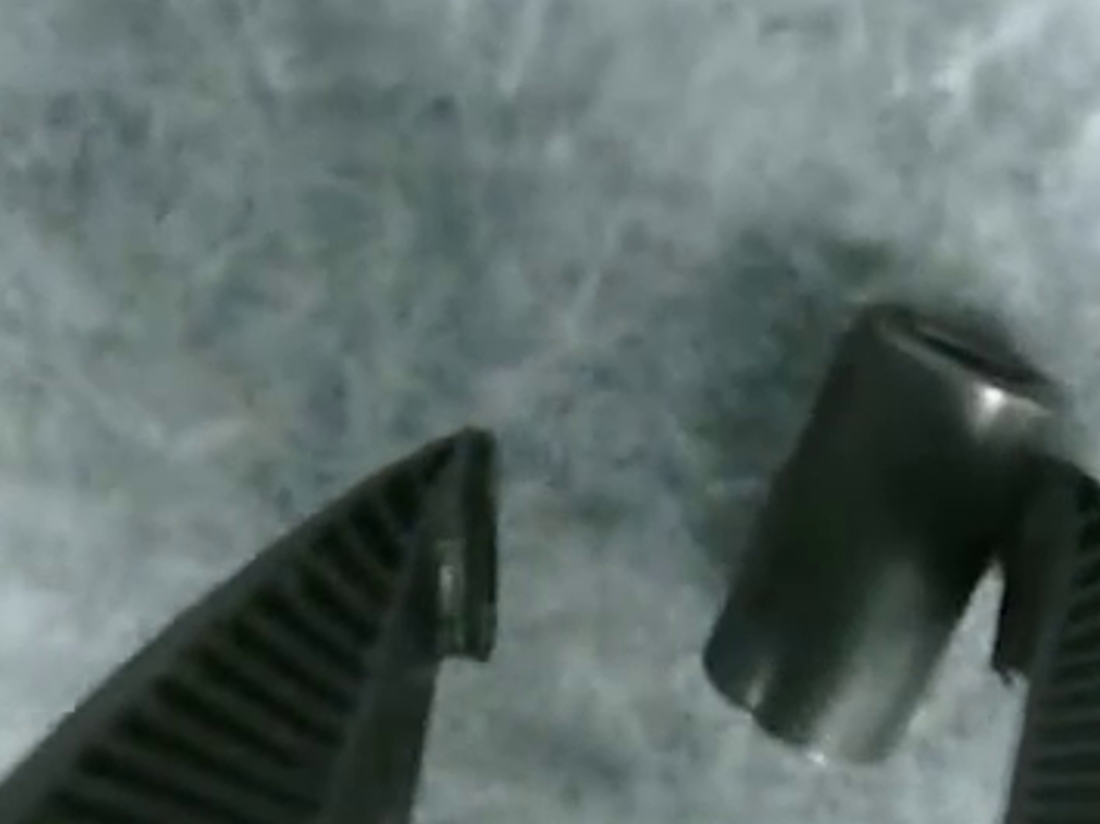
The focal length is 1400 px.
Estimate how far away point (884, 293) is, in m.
0.119
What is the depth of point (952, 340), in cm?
11.4
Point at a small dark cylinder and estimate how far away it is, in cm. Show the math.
Position in the image: (877, 527)
Opposite edges: (775, 735), (974, 337)
Span in the image = √((974 - 775)² + (735 - 337)²) = 445 px
True span ≈ 3.5 cm
Distance from the camera = focal length · true span / span in the image = 1400 · 3.5 / 445 = 11.0 cm
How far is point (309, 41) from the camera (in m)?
0.130
